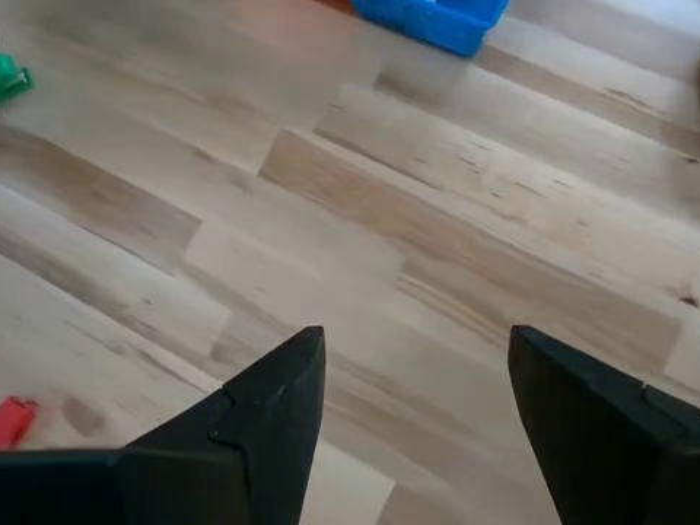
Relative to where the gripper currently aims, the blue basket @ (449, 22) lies 3.1 cm to the right and 9.1 cm up.
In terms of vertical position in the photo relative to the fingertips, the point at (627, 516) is further down.
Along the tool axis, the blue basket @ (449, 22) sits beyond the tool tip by 21.5 cm.
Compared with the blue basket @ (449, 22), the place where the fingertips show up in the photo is lower.
